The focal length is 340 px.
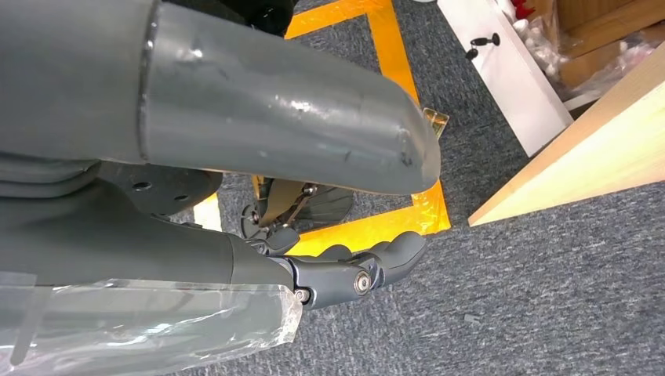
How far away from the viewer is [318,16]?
837mm

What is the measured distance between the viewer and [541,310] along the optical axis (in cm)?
60.2

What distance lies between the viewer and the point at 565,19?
1.870ft

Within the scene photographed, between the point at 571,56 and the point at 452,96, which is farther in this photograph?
the point at 452,96

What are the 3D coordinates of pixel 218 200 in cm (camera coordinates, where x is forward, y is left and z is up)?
(79.1, 26.5, -1.8)

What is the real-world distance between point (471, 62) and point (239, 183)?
584mm

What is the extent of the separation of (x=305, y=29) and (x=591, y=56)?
59.8 centimetres

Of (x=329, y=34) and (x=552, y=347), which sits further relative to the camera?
(x=329, y=34)

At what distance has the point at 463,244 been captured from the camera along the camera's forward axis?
654mm

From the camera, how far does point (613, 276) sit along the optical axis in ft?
1.935

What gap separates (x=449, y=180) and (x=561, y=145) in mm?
436

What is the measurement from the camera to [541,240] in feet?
2.053

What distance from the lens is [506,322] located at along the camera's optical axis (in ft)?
1.999

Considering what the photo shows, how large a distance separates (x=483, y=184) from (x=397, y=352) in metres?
0.366

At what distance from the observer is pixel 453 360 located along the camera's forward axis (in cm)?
61.5

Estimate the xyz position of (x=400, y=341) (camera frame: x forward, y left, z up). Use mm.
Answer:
(641, -131, -284)

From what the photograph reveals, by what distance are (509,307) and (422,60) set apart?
1.769 feet

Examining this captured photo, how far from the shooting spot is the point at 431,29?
765 mm

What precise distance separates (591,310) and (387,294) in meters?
0.356

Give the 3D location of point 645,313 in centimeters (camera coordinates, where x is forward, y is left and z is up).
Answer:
(57.0, -53.4, -20.7)

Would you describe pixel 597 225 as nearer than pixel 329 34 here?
Yes
